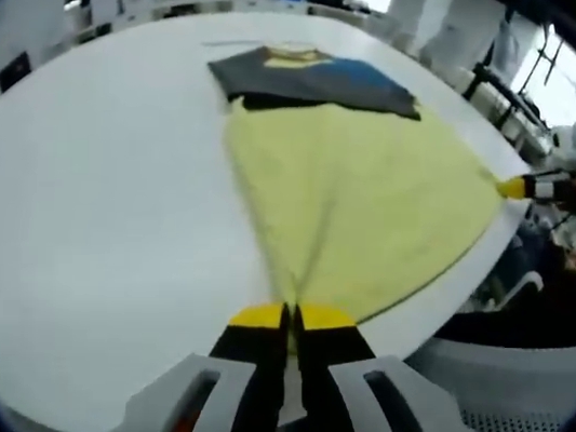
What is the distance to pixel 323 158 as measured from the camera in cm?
19.6

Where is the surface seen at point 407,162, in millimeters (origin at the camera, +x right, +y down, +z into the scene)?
(128, -56, 218)

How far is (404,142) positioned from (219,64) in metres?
0.286

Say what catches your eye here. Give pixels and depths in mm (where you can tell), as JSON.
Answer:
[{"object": "white table", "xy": [75, 223]}, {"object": "yellow garment", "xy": [365, 201], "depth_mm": 178}]

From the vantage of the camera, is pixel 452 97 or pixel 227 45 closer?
pixel 227 45

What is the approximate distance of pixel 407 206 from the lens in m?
0.182

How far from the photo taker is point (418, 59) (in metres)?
2.540

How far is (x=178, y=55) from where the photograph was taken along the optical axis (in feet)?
1.028

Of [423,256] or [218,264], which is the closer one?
[218,264]

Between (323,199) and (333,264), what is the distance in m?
0.051

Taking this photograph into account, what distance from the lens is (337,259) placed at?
146 mm

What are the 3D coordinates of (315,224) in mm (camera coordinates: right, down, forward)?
(19, 6, 159)

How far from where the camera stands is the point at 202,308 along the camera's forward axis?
117 millimetres

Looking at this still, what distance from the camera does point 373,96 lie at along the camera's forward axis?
28.8 centimetres

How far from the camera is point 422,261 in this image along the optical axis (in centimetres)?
15.4

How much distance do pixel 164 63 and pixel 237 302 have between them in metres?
0.400

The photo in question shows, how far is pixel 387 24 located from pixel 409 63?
6.687 feet

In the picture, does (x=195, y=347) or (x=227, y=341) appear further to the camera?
(x=195, y=347)
